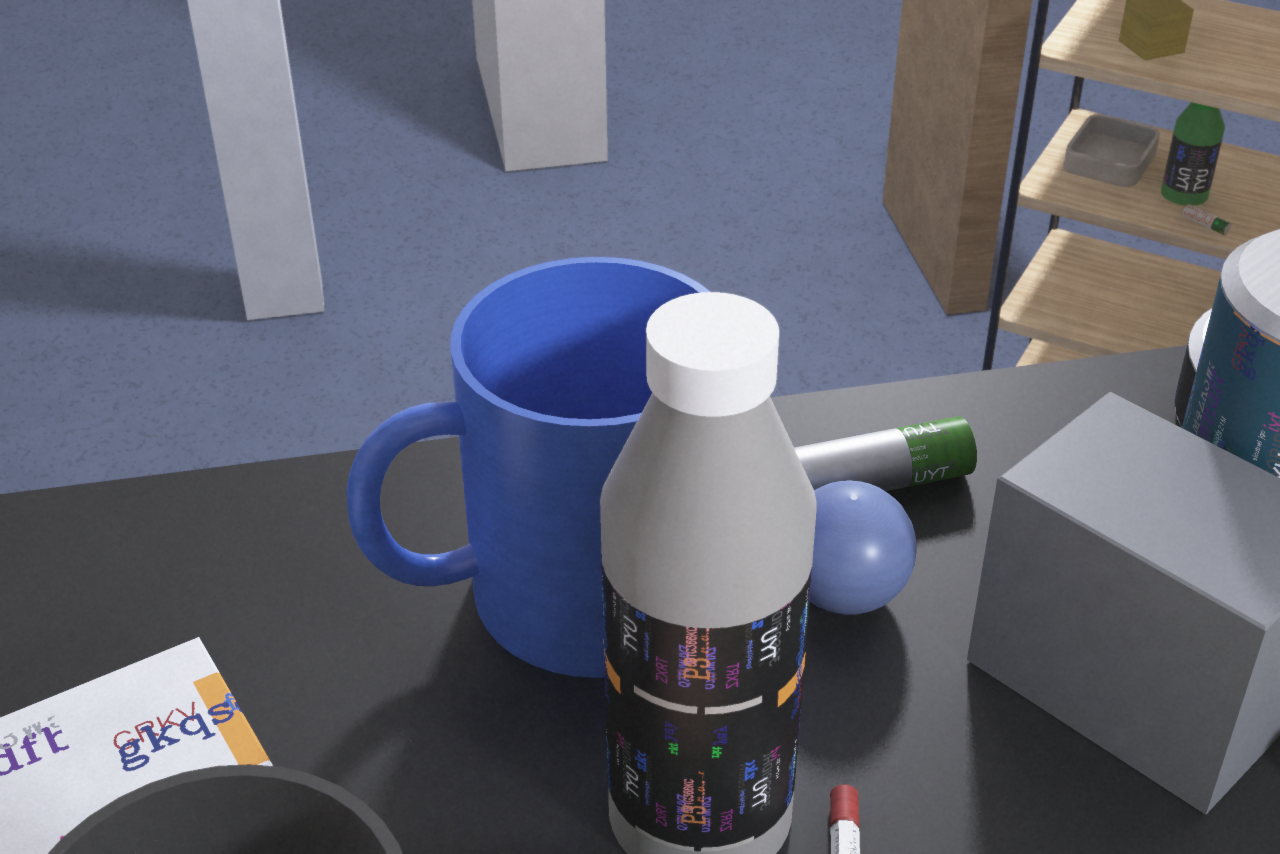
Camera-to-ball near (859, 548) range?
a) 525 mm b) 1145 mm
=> a) 525 mm
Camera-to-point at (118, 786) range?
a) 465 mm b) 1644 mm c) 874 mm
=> a) 465 mm
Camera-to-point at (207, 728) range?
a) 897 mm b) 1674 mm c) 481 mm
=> c) 481 mm
